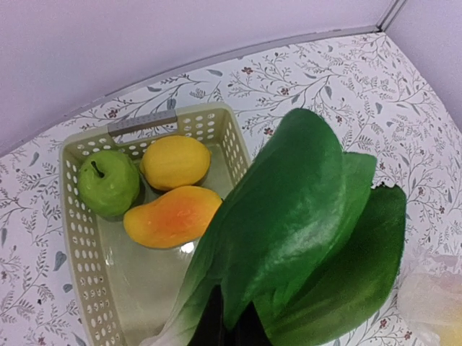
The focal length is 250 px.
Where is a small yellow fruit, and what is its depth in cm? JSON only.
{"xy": [175, 161], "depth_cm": 27.1}
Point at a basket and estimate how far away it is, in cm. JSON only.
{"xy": [127, 282], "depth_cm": 26.7}
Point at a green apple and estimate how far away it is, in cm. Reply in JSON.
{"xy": [108, 185], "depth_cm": 24.2}
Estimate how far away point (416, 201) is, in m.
0.358
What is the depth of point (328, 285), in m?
0.088
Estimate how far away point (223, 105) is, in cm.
27.9
